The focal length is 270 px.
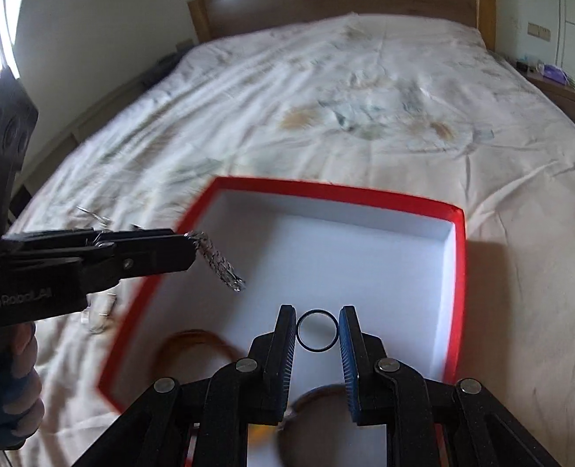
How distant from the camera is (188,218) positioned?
0.214m

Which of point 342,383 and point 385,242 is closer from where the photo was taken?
point 342,383

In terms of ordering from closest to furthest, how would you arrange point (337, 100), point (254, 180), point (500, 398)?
point (500, 398), point (254, 180), point (337, 100)

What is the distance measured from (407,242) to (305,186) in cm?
8.8

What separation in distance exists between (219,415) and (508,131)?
42.7cm

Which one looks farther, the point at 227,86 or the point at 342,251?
the point at 227,86

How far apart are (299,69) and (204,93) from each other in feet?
0.899

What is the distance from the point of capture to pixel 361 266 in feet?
0.617

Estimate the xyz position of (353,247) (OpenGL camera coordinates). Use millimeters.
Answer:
(49, -10, -199)

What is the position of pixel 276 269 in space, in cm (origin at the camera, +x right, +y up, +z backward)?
(-0.8, -2.7, -20.5)

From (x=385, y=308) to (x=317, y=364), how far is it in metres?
0.058

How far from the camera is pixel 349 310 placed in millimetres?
111

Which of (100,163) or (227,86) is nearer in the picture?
(100,163)

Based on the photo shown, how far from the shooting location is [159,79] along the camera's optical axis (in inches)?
59.84

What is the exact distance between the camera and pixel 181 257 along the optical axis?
0.133 meters

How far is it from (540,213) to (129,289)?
0.391m

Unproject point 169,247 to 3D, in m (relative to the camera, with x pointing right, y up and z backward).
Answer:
(-0.060, -0.007, -0.127)

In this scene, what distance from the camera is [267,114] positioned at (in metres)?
0.421

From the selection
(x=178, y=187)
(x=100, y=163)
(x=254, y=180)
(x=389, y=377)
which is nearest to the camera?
(x=389, y=377)

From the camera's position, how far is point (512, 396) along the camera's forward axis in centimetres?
9.3

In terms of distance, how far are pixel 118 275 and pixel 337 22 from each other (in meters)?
1.281

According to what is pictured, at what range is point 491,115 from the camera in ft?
0.985

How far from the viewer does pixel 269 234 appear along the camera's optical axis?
22.6 centimetres
